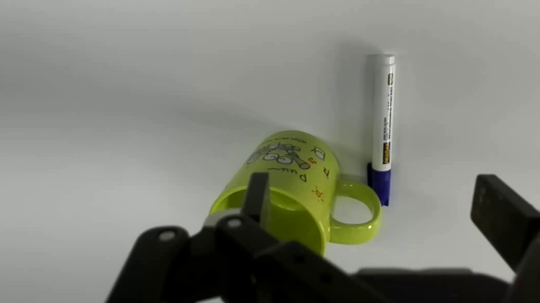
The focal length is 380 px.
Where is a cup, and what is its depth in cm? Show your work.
Position in the image: (292, 156)
Edges: (241, 166), (380, 220)
Span in the image = √((380 − 241)² + (220 − 166)²) = 149 px
True span ≈ 11.0 cm
Depth = focal length × true span ÷ span in the image = 380 × 11.0 ÷ 149 = 28.1 cm
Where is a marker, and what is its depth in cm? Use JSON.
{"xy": [379, 168], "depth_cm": 32.6}
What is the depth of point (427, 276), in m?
0.096
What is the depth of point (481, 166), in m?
0.316
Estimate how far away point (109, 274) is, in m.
0.477
